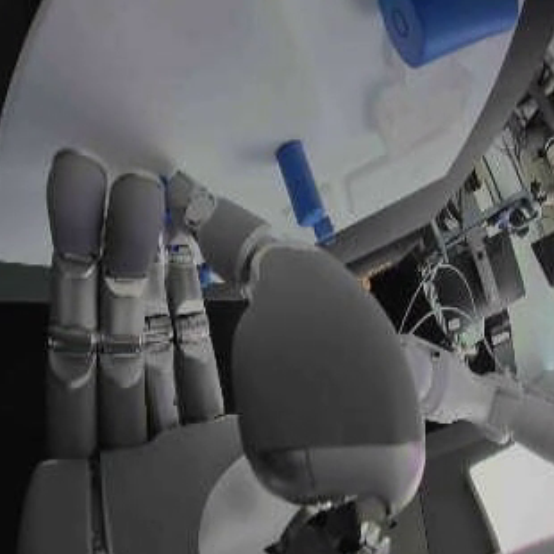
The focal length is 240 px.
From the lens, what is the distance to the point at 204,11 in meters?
0.07

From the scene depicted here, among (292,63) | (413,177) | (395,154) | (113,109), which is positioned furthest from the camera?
(413,177)

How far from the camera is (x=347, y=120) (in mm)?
152

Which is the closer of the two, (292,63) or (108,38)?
(108,38)

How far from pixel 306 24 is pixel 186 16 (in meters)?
0.05

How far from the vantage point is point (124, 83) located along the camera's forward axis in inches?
2.80

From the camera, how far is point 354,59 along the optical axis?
0.358 ft

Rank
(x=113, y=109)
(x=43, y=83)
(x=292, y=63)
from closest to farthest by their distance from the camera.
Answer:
(x=43, y=83) → (x=113, y=109) → (x=292, y=63)

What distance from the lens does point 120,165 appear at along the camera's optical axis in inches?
4.16

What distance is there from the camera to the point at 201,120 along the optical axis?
0.356 feet

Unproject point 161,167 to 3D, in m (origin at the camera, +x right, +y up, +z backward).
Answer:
(-0.065, 0.052, -0.123)

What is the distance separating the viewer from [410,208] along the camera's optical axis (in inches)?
16.93

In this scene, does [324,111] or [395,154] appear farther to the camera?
[395,154]

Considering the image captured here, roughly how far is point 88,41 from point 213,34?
0.05 m

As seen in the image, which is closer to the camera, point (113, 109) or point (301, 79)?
point (113, 109)

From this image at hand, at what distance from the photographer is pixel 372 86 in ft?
0.43

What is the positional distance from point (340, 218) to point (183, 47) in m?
0.28

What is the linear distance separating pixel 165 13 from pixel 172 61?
1.8cm

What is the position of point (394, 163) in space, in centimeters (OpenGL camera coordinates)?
(12.4, 9.2, -23.0)

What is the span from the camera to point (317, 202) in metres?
0.13

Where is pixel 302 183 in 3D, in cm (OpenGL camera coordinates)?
(1.5, 4.0, -12.8)

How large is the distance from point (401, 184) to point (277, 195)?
0.618 ft

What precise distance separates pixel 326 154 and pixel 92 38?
164mm
